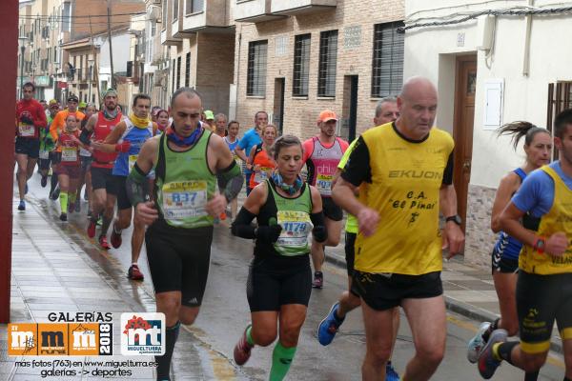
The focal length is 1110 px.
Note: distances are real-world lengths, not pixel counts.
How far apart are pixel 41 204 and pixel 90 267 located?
917 cm

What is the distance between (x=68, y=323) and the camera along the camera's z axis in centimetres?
862

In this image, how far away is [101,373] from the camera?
7.45 m

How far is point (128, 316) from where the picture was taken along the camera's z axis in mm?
8680

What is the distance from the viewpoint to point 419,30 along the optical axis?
59.9 ft

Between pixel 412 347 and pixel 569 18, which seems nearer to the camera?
pixel 412 347

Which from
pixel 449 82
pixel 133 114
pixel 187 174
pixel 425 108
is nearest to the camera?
pixel 425 108

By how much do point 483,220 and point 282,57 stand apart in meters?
13.6

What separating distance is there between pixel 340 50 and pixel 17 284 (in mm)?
14099

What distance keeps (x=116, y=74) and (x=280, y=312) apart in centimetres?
6091

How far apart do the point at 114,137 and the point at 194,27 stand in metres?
25.4

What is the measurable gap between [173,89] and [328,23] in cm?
2156

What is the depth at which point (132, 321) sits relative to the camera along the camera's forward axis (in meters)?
8.29

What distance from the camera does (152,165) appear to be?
7.59 meters

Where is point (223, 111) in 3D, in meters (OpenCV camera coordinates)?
(-2.25, -2.84, 40.06)

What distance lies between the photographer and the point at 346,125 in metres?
23.9

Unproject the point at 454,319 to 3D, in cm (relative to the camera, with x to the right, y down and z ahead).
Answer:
(172, 132, 1135)

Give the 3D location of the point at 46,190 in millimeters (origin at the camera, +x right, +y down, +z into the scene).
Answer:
(-5502, 11, 25469)

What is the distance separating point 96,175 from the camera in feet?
50.3

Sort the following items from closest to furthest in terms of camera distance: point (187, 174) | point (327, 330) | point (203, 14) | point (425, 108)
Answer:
point (425, 108), point (187, 174), point (327, 330), point (203, 14)

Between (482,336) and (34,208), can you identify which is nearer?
(482,336)

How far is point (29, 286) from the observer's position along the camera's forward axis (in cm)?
1096

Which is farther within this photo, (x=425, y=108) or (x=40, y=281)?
(x=40, y=281)
